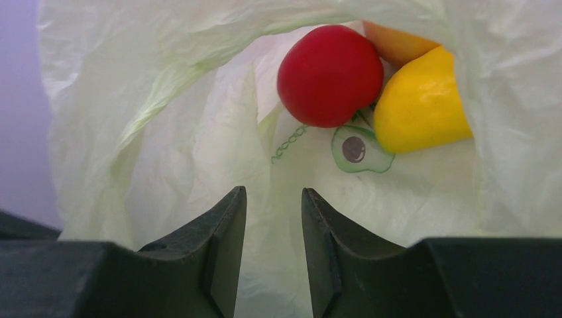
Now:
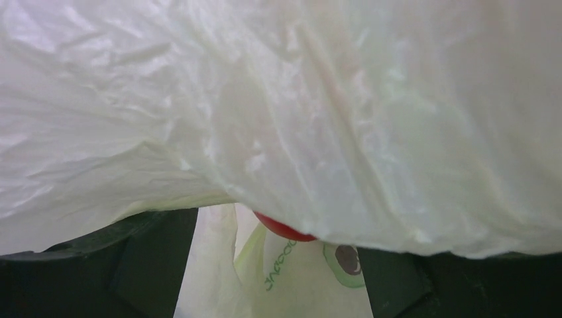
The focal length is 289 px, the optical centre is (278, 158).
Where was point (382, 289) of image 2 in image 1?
on the gripper
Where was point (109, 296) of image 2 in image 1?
on the gripper
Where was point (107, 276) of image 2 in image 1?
on the gripper
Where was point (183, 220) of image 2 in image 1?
on the gripper
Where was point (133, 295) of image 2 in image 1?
on the gripper
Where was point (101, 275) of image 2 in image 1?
on the gripper
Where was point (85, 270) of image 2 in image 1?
on the gripper
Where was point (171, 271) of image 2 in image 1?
on the gripper
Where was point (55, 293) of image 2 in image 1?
on the gripper
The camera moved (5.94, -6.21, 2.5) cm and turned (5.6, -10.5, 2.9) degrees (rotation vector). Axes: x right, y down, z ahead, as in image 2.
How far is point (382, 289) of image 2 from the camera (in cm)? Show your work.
Match in image 1: it moves with the camera, so can't triangulate
Depth ≈ 10.5 cm
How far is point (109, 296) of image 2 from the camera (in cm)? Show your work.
Match in image 1: it moves with the camera, so can't triangulate
Depth ≈ 6.9 cm
